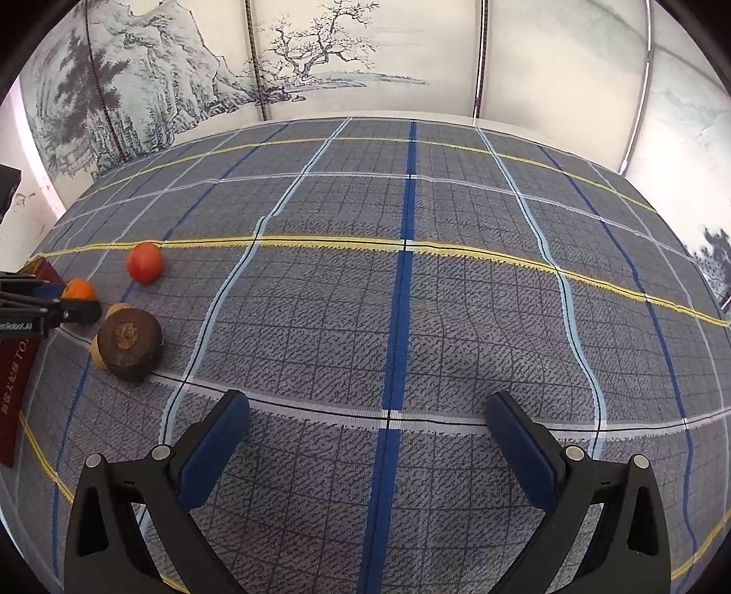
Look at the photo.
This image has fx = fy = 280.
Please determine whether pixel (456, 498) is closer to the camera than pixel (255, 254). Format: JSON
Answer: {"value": true}
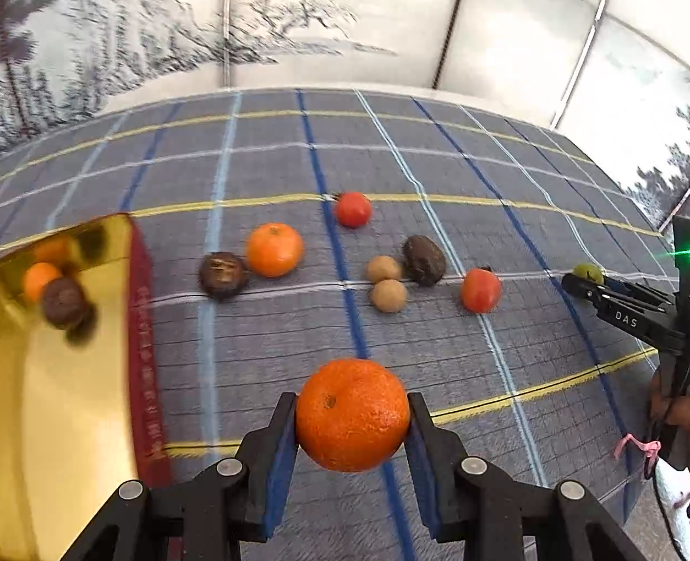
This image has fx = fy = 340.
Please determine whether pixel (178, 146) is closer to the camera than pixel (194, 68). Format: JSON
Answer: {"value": true}
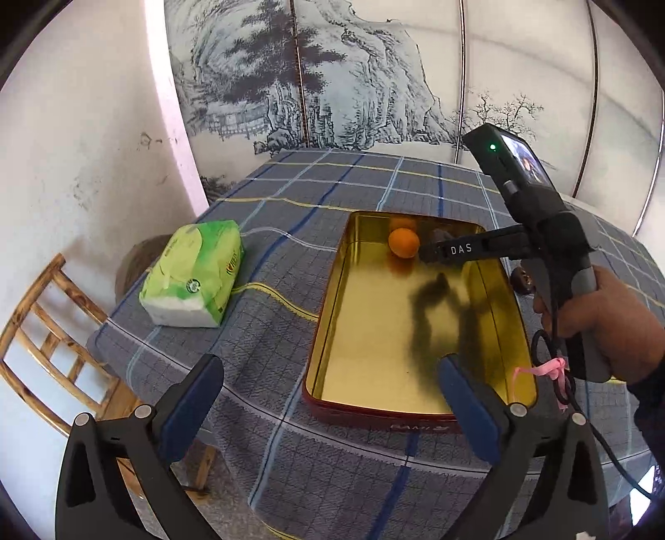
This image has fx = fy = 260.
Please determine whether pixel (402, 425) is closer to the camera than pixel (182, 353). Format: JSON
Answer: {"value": true}
